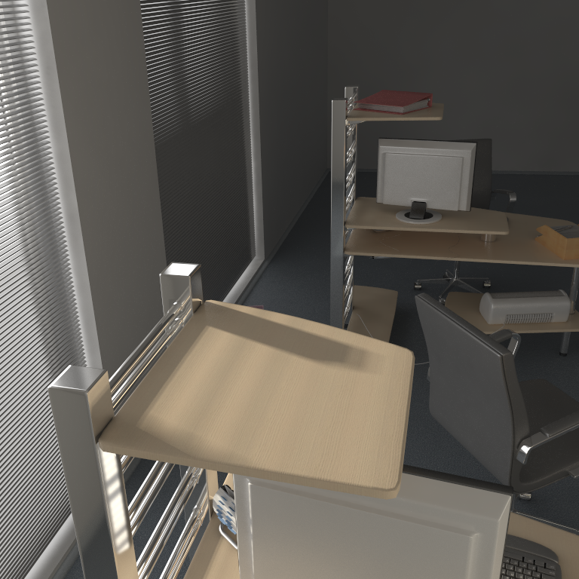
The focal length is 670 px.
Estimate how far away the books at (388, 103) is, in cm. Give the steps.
Edges: (356, 100), (432, 105)
True size ≈ 40.8 cm
Apparent size = √((432 - 356)² + (105 - 100)²) = 76 px
Distance from the camera = focal length × true size / apparent size = 670 × 40.8 / 76 = 359.7 cm
